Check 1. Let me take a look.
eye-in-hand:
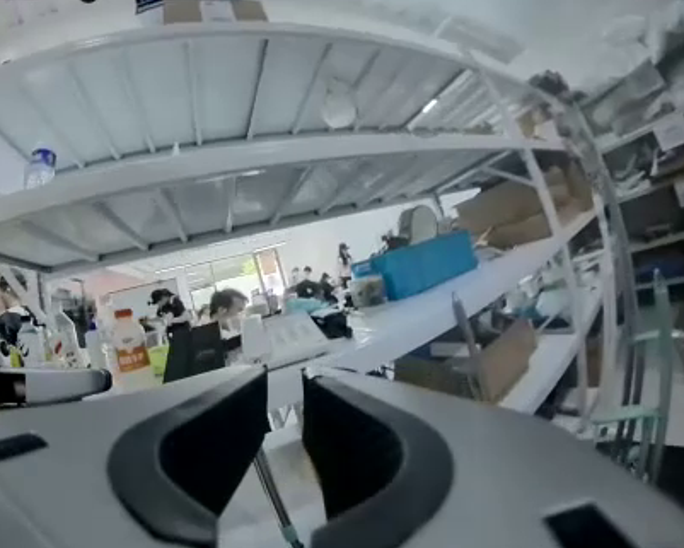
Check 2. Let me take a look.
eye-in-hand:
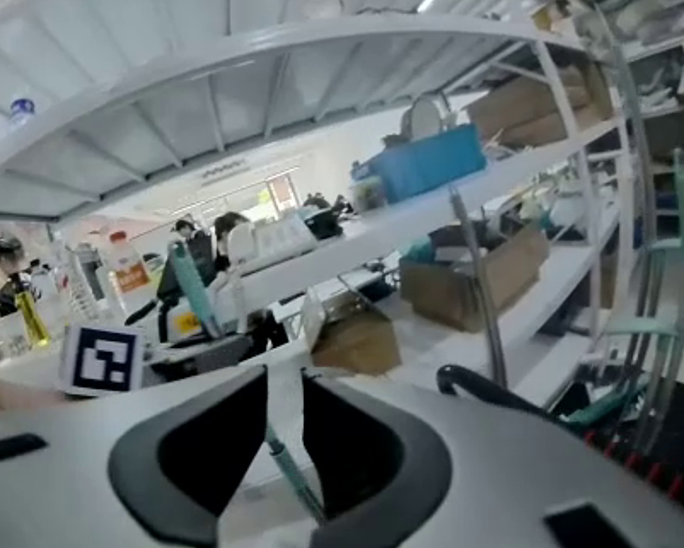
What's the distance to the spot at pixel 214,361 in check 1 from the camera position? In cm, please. The camera is 43.5 centimetres from the spot at pixel 214,361 in check 1.
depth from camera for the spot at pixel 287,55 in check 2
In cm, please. It's roughly 41.5 centimetres from the lens.
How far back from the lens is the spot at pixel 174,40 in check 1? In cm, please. It's about 38.2 centimetres away.
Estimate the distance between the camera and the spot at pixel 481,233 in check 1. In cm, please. Approximately 123.0 centimetres.
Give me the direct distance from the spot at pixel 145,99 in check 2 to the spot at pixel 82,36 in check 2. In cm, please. Straight line: 49.0 centimetres.
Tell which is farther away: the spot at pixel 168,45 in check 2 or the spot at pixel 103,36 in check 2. The more distant is the spot at pixel 168,45 in check 2.
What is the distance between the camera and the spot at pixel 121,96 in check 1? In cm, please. The camera is 49.0 centimetres from the spot at pixel 121,96 in check 1.
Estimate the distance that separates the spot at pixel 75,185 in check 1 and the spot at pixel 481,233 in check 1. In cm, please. The distance is about 148.5 centimetres.
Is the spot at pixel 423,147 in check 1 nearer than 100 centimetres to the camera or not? yes
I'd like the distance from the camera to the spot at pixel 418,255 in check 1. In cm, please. It's roughly 83.2 centimetres from the lens.
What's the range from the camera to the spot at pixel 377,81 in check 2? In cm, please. The spot at pixel 377,81 in check 2 sits about 77.5 centimetres away.
